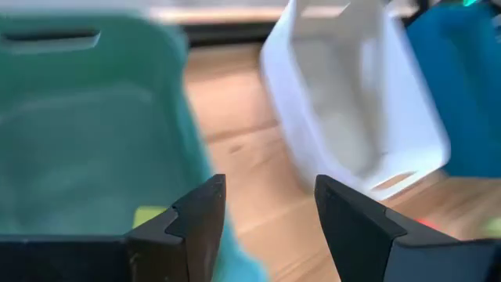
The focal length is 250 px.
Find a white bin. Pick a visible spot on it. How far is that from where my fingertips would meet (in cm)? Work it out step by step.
Where the fingertips would meet: pixel (275, 187), depth ≈ 11.0 cm
White bin: pixel (364, 133), depth ≈ 32.2 cm
Forward = object depth − fingertip depth = 32.2 − 11.0 = 21.2 cm
Right of the fingertips ≈ 13.3 cm
Down from the fingertips ≈ -3.2 cm
Total distance = √(forward² + right² + down²) = √(21.2² + 13.3² + (-3.2)²) = 25.2 cm
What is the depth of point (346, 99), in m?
0.323
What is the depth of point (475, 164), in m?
0.342
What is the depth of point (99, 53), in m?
0.170
